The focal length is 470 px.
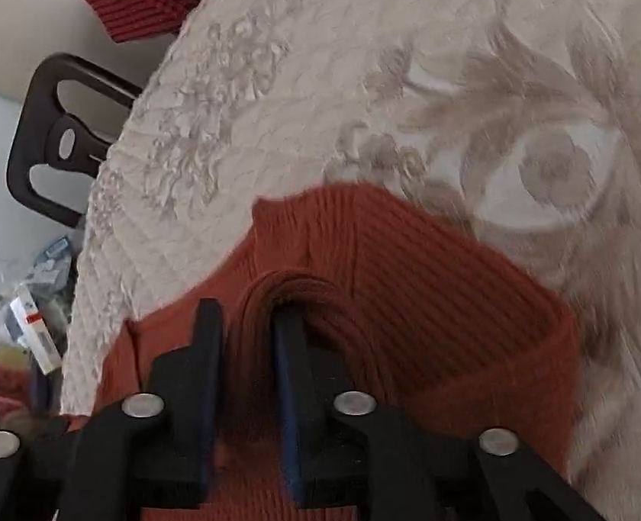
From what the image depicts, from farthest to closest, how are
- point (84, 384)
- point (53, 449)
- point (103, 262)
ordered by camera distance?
1. point (103, 262)
2. point (84, 384)
3. point (53, 449)

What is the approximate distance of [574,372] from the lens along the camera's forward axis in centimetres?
9.3

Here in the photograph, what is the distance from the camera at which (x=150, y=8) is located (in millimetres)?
663

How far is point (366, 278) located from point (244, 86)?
0.20 meters

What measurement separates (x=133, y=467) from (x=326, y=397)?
0.127 ft

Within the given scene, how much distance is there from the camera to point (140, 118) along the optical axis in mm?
535

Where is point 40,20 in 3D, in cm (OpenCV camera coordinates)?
(-67.3, -57.6, 88.5)

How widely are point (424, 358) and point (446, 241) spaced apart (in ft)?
0.11

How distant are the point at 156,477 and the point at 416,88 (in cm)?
14.6

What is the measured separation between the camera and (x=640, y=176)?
9.1 cm

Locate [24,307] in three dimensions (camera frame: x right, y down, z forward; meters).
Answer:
(-0.434, 0.084, 0.598)

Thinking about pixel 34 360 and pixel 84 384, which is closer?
pixel 84 384

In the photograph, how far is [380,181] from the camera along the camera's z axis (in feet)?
0.54

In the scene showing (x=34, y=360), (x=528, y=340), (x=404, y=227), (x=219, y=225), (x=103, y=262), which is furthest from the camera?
(x=34, y=360)

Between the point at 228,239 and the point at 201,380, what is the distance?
169mm

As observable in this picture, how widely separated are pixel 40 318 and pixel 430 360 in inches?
25.87

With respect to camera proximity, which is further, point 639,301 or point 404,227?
point 404,227

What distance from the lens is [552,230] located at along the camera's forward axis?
0.357 ft

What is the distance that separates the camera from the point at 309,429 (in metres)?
0.08

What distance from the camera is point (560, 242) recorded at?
10.6 centimetres

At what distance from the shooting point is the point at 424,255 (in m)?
0.14

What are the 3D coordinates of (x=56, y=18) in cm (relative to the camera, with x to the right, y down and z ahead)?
(-62.6, -57.5, 88.9)

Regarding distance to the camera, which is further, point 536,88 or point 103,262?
point 103,262
